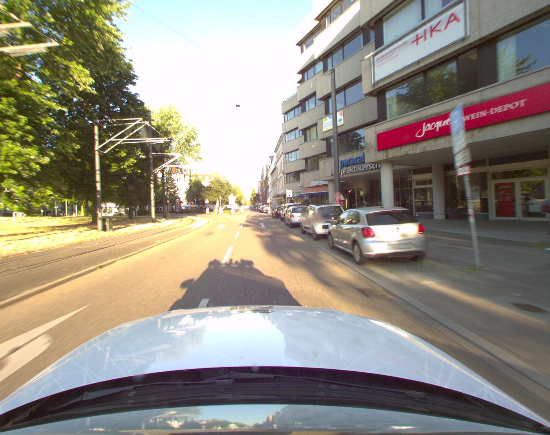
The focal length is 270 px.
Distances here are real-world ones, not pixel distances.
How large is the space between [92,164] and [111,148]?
1993mm

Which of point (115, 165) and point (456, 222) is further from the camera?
point (115, 165)

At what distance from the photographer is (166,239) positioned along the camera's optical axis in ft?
42.0

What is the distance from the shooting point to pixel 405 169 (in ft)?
65.5

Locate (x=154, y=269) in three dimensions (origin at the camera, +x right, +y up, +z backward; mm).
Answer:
(-3140, -1310, -6646)

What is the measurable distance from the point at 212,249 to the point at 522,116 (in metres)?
11.7

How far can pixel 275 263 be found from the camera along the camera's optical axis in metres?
7.49

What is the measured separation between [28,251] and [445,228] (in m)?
17.5

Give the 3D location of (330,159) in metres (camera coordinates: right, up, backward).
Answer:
(4.93, 5.28, -24.94)

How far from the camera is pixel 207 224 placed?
25.5m

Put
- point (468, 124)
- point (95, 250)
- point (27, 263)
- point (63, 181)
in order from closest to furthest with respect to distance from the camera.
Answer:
point (27, 263), point (95, 250), point (468, 124), point (63, 181)

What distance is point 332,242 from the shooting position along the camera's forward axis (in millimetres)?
9508

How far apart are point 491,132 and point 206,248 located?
457 inches

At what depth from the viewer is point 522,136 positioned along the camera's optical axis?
10713mm

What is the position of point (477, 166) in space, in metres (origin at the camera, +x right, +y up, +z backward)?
(11.60, 2.91, -16.63)

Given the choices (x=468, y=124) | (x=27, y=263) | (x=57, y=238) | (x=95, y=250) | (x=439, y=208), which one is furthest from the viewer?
(x=439, y=208)

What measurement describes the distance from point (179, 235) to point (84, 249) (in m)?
5.41

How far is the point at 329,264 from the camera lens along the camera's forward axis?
7.39m

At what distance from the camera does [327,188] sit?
32.1 m

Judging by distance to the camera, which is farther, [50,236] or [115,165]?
[115,165]

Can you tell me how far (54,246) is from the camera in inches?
411

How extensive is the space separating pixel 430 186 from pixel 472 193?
2.33 meters

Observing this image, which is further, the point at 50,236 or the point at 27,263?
the point at 50,236
